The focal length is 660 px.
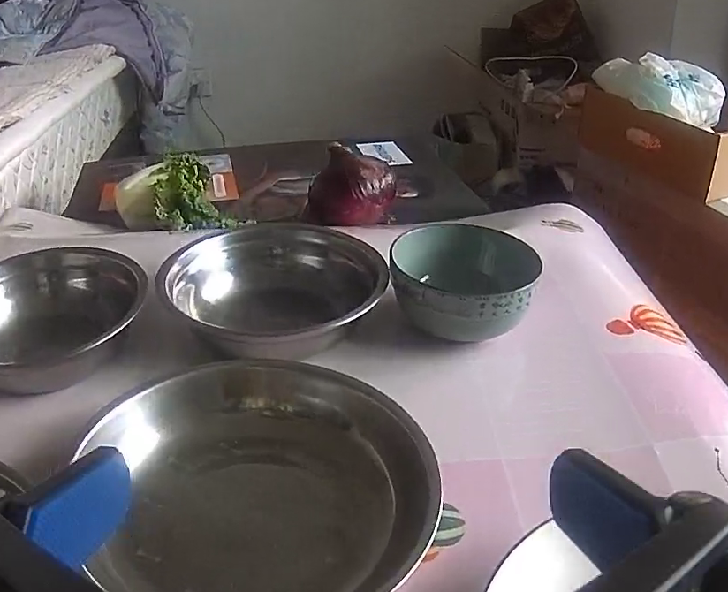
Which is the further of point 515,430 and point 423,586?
point 515,430

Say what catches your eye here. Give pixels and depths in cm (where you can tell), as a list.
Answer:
- green ceramic bowl (466, 278)
- pink-clothed table (574, 381): 45.1 cm
- steel bowl (41, 317): 47.3 cm
- white plate (532, 573): 28.4 cm
- wide steel plate (265, 494): 35.1 cm

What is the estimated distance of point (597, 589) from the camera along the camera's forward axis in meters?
0.066

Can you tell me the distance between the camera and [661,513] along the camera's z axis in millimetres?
88

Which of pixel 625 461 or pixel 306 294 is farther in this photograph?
pixel 306 294

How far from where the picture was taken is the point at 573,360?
473 millimetres

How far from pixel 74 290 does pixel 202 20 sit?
61.60 inches

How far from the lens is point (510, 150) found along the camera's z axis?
5.824 ft

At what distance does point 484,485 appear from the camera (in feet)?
1.206

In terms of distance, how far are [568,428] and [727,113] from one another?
1.017m

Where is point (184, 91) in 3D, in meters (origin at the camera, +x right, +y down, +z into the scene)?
(-0.456, -0.525, 1.592)

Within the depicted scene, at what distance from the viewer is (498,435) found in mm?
405

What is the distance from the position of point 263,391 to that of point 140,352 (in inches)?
5.10

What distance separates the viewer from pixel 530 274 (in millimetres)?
490

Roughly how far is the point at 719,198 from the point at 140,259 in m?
0.910

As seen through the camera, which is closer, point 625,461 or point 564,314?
point 625,461

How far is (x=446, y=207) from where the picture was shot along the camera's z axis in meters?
0.835

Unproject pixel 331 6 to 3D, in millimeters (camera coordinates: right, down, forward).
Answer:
(-90, -859, 1832)
